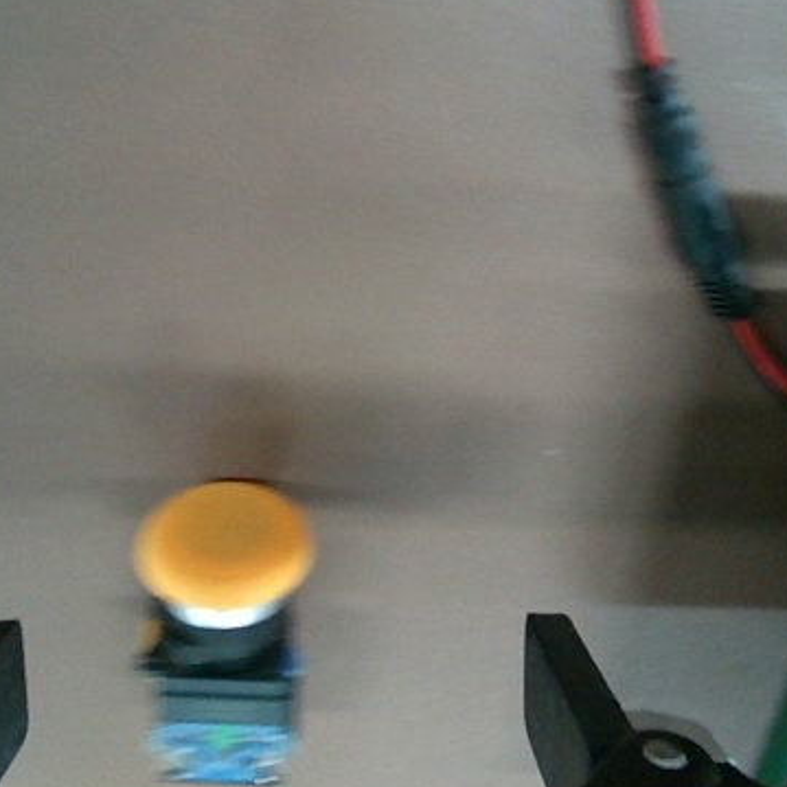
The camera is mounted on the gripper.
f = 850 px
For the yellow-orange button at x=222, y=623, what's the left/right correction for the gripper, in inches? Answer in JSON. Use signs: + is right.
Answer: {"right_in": -0.6}
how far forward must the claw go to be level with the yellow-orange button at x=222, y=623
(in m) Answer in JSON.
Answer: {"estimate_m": 0.030}
